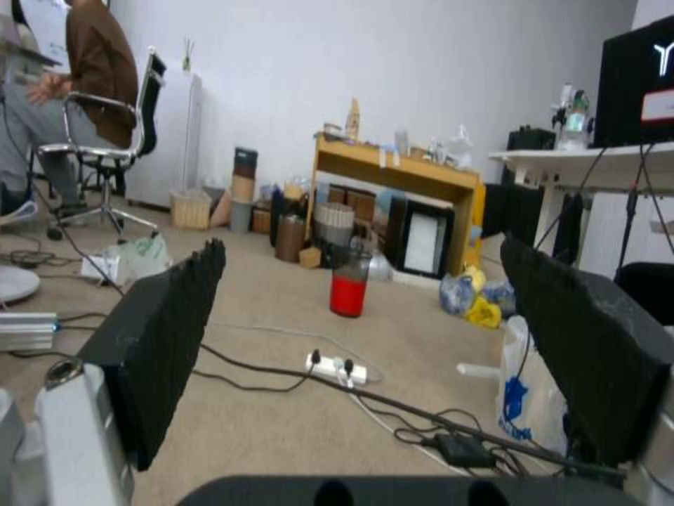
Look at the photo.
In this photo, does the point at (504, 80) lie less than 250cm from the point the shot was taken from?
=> No
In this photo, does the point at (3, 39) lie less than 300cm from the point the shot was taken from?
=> Yes
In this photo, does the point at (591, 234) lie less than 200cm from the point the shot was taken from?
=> No
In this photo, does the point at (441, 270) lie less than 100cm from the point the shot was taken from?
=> No
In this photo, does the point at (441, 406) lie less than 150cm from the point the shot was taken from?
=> Yes
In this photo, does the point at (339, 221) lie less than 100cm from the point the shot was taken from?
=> No
